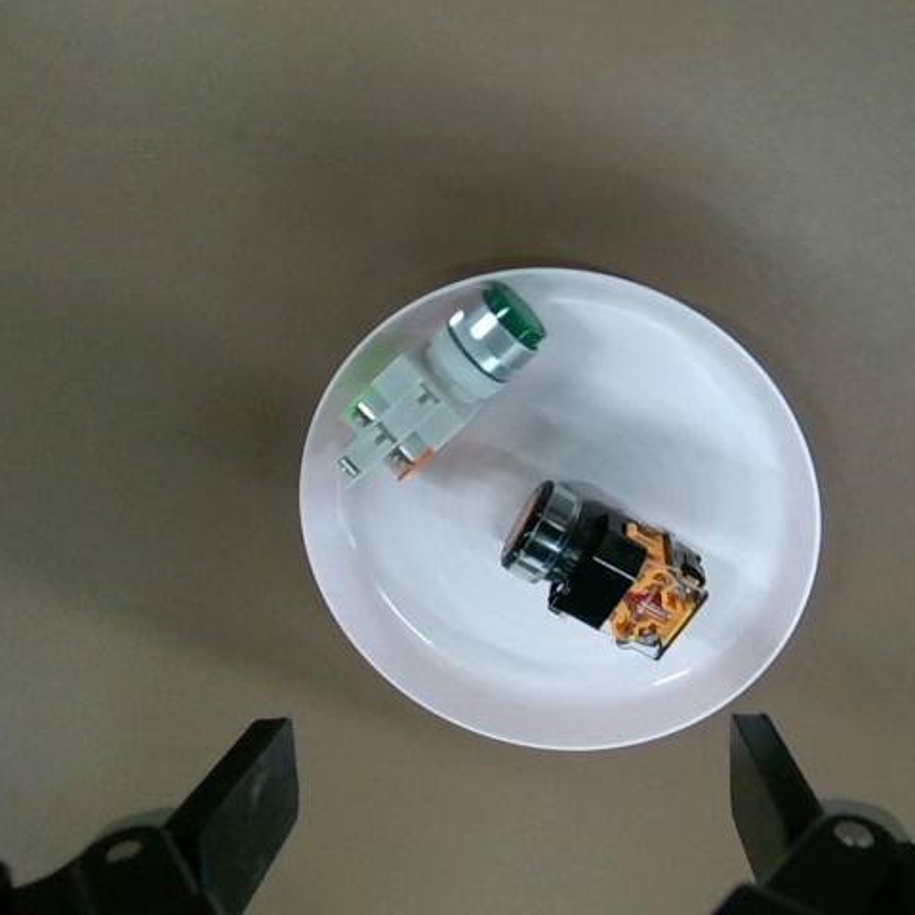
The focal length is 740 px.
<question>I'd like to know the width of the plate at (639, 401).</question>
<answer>0.18 m</answer>
